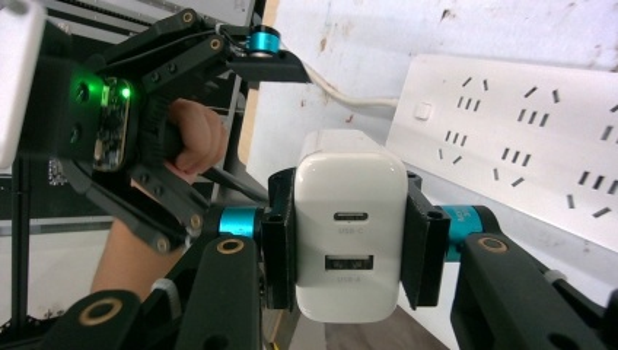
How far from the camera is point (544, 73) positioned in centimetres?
18.7

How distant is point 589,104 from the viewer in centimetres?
17.0

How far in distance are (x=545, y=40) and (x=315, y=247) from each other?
0.227 metres

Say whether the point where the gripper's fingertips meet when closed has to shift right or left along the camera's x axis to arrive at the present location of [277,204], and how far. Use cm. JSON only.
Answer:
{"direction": "left", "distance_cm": 1.7}

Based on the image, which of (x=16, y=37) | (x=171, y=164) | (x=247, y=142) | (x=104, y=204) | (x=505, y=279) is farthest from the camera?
(x=247, y=142)

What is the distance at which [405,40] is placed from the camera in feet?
0.982

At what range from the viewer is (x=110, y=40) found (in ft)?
4.823

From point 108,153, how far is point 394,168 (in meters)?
0.147

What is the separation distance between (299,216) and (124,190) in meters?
0.122

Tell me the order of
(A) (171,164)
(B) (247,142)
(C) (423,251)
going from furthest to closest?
(B) (247,142)
(A) (171,164)
(C) (423,251)

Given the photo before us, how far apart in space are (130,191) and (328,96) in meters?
0.270

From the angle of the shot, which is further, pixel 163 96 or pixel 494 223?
pixel 163 96

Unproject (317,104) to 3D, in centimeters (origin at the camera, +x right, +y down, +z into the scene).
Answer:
(1.1, -8.9, 40.4)

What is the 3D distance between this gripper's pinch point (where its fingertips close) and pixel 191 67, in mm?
104

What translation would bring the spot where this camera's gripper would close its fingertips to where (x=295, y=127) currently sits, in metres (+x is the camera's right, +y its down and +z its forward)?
(-0.028, -0.072, 0.330)

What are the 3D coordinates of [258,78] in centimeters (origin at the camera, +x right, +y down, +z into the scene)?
(-2.7, -5.2, 17.1)

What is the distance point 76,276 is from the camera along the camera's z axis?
184.0 centimetres

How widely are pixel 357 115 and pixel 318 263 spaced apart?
0.276 metres

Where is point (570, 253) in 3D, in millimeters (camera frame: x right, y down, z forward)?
(164, 49, 197)

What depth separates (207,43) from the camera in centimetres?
16.2

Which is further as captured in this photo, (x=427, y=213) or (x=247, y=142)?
(x=247, y=142)

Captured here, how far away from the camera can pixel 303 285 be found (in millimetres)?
93

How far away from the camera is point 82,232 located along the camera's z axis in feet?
5.894

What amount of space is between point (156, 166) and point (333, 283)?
12.0cm

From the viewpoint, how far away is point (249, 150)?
0.548 metres

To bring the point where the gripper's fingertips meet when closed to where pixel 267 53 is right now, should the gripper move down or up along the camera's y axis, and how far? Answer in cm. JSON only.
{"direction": "up", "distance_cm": 6.7}
